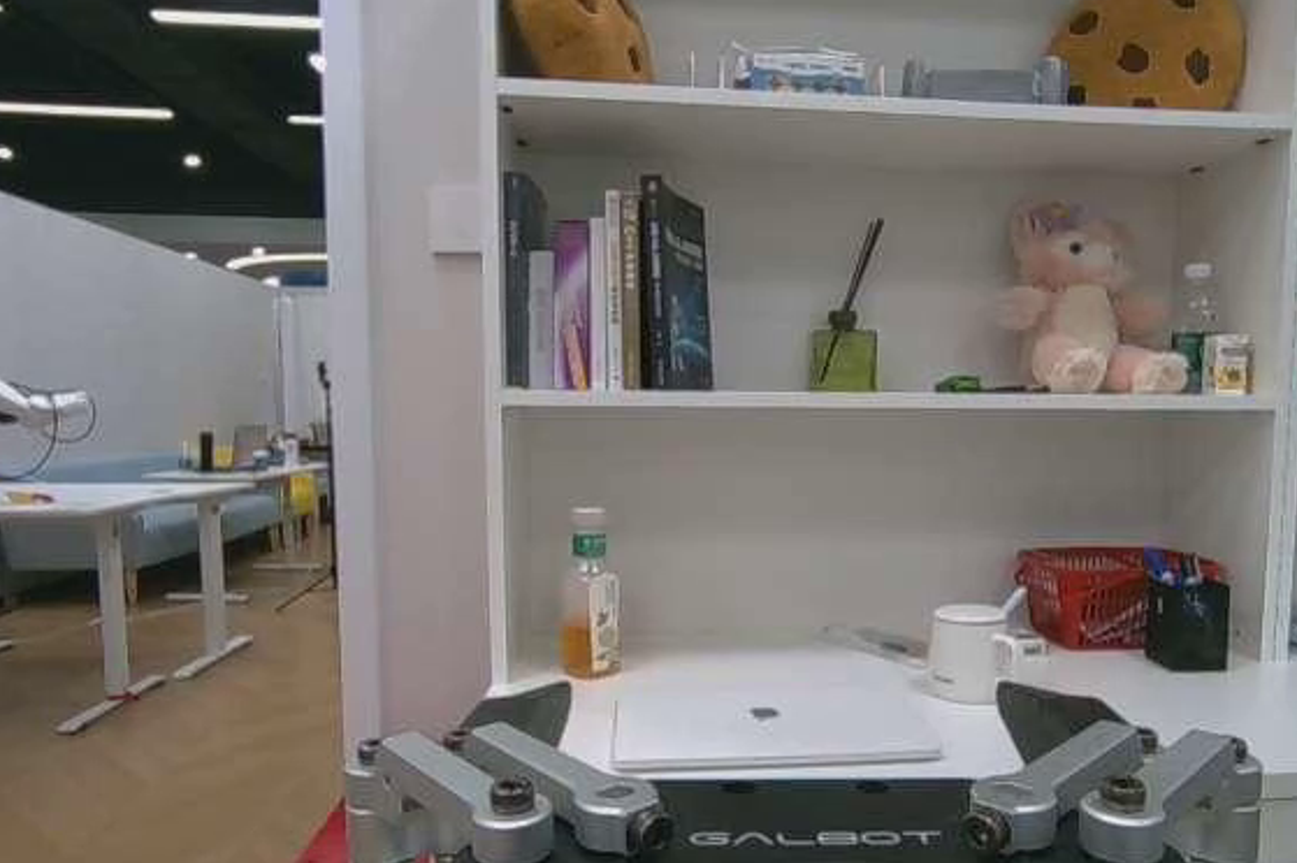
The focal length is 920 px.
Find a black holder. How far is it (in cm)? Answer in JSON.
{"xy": [1186, 615], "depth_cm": 113.1}
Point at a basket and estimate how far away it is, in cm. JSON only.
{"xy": [1089, 592], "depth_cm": 121.4}
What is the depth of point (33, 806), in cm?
245.9
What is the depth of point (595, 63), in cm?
105.0
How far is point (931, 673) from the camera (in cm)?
105.3
